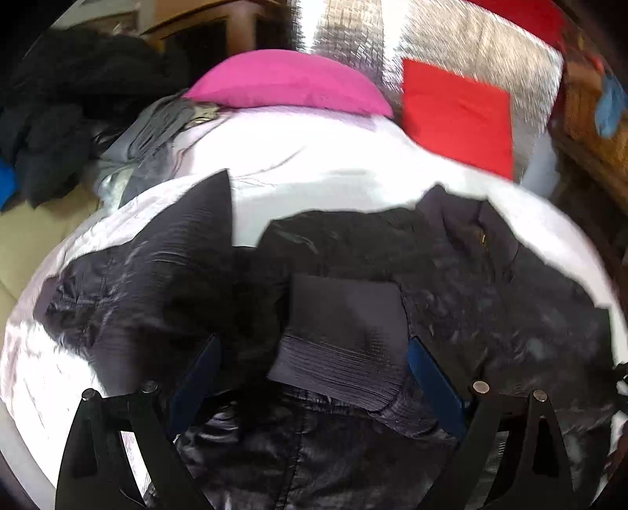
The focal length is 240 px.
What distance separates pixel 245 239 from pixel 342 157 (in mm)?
239

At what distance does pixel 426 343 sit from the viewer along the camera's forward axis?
0.090m

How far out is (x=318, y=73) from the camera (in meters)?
0.323

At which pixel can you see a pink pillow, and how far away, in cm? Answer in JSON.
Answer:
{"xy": [287, 86], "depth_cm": 34.2}

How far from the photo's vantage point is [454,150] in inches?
19.94

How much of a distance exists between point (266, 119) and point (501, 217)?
44.7cm

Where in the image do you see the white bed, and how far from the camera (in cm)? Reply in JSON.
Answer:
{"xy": [314, 169], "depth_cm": 38.9}

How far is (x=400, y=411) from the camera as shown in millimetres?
112

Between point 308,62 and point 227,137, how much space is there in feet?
0.711

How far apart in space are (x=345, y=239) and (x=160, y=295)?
0.168 meters

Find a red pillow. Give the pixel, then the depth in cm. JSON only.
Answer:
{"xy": [459, 114], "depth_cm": 49.6}

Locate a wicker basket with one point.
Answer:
(588, 130)

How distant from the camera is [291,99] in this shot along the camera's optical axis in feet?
1.217

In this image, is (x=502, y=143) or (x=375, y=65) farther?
(x=375, y=65)

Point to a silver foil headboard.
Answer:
(353, 39)

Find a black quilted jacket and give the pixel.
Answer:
(490,314)

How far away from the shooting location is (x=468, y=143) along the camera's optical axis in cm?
49.9

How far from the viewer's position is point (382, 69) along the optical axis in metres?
0.577

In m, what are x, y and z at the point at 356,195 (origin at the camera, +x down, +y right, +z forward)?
(-0.105, 0.063, 0.335)

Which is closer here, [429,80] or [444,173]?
[444,173]

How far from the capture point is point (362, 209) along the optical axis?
0.314m

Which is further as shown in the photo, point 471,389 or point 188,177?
point 188,177

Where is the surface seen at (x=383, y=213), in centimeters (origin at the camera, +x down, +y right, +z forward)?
(-6.5, 8.3, 26.9)
